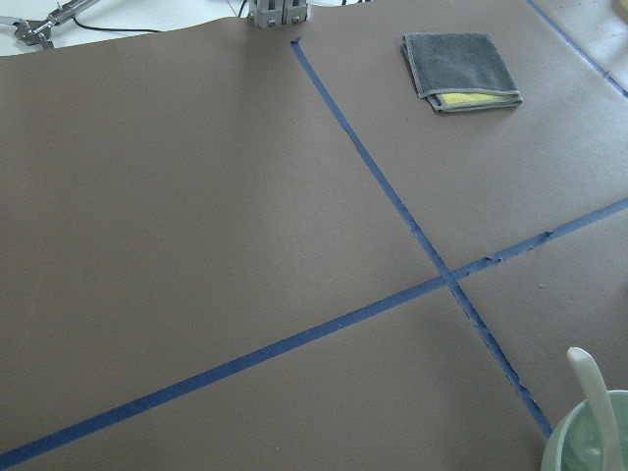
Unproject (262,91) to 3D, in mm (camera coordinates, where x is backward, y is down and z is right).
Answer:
(-505, -162, -57)

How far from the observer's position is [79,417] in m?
0.311

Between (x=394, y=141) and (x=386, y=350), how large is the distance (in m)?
0.234

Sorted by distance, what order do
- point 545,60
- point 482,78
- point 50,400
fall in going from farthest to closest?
point 545,60
point 482,78
point 50,400

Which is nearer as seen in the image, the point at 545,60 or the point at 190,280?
the point at 190,280

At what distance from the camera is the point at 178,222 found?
402 millimetres

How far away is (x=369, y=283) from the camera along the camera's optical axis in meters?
0.398

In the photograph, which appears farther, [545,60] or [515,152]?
[545,60]

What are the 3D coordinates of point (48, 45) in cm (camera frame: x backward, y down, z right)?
(-62.6, -26.5, -36.6)

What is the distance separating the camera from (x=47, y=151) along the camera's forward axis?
1.384 ft

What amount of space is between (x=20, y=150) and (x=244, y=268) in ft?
0.782

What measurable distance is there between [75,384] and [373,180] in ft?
1.025

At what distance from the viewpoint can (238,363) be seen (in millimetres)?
346

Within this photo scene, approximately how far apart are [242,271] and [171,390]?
108mm

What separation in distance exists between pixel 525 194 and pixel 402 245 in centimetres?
16.0

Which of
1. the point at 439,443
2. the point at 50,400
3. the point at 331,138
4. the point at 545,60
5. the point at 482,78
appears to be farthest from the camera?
the point at 545,60

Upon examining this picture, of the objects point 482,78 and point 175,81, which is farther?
point 482,78

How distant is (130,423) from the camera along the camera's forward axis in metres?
0.314

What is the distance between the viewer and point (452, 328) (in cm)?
38.7

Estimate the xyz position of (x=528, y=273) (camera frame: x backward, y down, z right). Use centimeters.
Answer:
(-42.8, 3.3, 20.1)

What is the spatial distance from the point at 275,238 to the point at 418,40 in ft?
1.128

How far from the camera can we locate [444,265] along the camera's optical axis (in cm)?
41.9

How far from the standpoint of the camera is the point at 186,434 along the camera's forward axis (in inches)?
12.41
